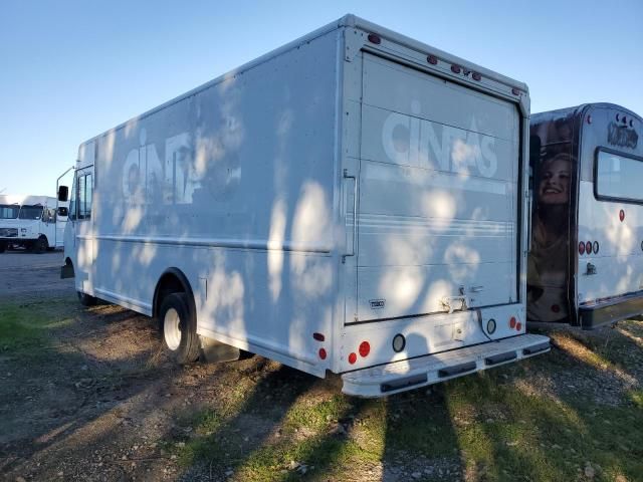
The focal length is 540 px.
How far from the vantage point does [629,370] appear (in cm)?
613

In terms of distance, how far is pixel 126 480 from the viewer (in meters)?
3.57

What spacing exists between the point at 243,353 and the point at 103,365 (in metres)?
1.62

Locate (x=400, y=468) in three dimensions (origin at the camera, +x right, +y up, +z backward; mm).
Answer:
(545, -1572, -3760)

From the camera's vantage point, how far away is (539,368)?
20.0 ft

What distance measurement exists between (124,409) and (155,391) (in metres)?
0.50

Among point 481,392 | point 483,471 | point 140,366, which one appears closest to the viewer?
point 483,471

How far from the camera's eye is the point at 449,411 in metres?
4.74

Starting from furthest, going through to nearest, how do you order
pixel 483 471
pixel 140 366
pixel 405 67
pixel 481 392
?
pixel 140 366 → pixel 481 392 → pixel 405 67 → pixel 483 471

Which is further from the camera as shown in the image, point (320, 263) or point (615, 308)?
point (615, 308)

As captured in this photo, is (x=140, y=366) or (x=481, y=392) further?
(x=140, y=366)

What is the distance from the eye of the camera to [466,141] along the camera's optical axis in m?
4.88

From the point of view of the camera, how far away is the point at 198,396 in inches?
202

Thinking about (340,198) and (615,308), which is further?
(615,308)

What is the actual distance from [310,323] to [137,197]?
12.0 ft

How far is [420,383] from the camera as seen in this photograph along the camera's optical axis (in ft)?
13.2

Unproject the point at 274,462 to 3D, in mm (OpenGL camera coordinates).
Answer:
(-329, -1560, -3834)

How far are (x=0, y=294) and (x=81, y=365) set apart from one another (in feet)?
22.2

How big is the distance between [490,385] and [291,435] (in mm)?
2148

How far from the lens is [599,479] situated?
141 inches

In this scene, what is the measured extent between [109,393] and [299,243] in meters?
2.60

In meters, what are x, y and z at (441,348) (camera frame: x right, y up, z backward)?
(1.01, -0.91, -4.58)

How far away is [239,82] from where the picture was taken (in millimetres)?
4953
